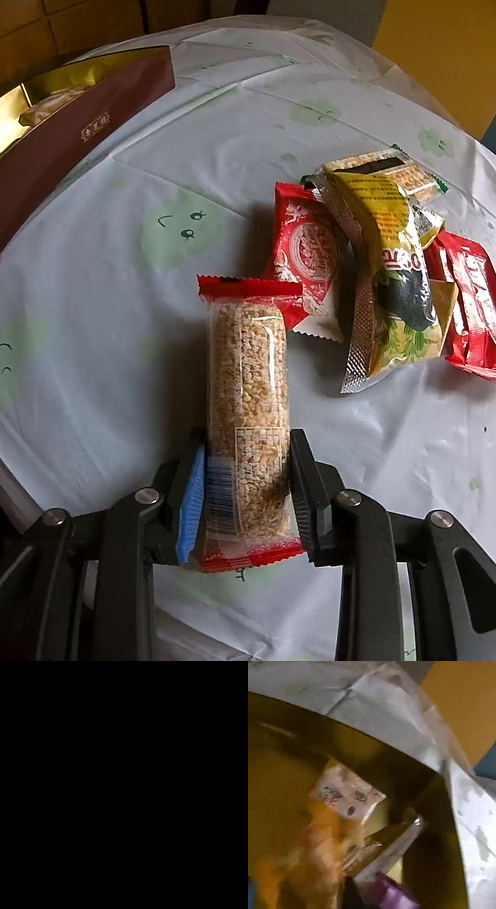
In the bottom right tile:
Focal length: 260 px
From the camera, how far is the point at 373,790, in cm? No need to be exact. 27 cm
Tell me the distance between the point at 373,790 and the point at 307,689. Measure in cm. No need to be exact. 24 cm
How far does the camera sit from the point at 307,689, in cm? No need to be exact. 41 cm
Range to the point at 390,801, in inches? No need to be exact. 12 in
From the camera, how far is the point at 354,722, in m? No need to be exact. 0.40 m
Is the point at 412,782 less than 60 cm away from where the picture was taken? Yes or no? yes
